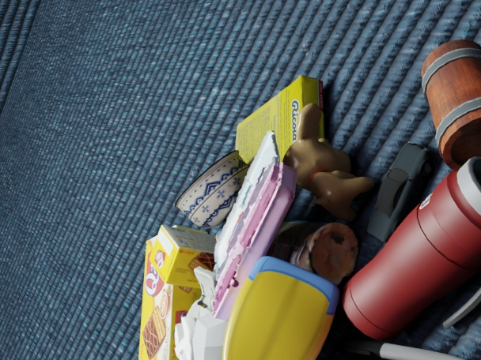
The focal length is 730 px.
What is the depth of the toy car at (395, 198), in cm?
79.2
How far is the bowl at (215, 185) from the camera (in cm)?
98.4
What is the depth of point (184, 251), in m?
1.048
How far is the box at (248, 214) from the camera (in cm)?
87.2
